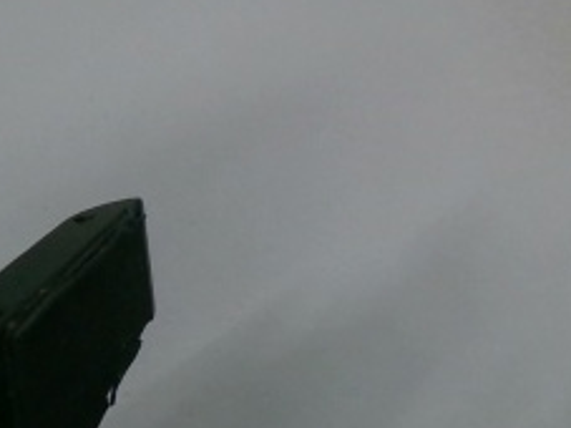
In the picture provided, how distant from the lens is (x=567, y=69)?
7.33 inches

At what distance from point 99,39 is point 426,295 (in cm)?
14.1

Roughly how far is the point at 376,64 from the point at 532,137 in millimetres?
58

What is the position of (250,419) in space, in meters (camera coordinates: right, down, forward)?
(-0.007, 0.046, 0.125)

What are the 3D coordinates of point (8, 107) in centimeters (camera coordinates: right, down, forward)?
(-8.6, -3.4, 17.7)

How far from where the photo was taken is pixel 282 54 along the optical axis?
190 mm

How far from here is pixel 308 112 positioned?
0.576 ft

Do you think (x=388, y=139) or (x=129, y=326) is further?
(x=388, y=139)

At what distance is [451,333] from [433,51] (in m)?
0.106

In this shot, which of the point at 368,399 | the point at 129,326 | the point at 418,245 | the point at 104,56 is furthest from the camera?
the point at 104,56

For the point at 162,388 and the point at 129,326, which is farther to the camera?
the point at 162,388

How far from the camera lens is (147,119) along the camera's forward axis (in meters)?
0.174

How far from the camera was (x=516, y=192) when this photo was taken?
158mm

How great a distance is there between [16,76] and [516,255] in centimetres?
16.6

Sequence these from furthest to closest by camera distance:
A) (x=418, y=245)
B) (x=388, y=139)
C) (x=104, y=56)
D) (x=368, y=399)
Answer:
(x=104, y=56) → (x=388, y=139) → (x=418, y=245) → (x=368, y=399)

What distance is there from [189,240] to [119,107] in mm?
56

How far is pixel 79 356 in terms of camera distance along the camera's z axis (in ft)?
0.246

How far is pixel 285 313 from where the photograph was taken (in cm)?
13.9

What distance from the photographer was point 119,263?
85 millimetres

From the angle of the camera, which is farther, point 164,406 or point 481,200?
point 481,200

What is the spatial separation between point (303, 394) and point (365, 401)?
0.57 inches

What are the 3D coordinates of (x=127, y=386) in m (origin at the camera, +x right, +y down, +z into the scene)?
(-0.036, 0.039, 0.130)

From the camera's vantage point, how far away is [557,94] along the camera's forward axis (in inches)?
7.06
